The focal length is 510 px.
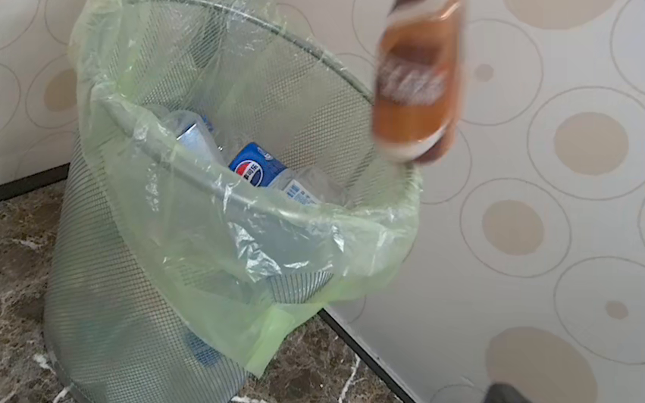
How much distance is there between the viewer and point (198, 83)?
48.4cm

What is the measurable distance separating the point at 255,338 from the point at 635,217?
1.288 ft

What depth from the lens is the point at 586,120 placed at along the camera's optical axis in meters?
0.54

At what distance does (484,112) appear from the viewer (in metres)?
0.57

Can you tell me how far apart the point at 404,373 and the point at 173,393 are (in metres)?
0.38

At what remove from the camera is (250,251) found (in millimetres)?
260

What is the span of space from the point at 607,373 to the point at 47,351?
1.813ft

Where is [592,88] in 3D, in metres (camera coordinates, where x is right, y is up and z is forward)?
(0.245, 0.104, 0.526)

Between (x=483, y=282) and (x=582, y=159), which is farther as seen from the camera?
(x=483, y=282)

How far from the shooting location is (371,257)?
0.30m

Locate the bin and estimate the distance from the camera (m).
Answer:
(131,299), 0.374 m

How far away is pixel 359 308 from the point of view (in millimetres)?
727

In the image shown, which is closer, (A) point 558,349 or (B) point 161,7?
(B) point 161,7

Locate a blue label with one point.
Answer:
[258, 167]

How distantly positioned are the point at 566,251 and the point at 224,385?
36.9 centimetres

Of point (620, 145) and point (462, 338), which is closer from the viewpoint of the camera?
point (620, 145)

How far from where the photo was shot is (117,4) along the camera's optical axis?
34.6 cm

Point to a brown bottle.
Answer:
[419, 47]

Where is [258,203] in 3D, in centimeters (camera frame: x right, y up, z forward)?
(-3.5, 0.0, 26.0)

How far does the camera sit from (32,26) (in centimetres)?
45.5
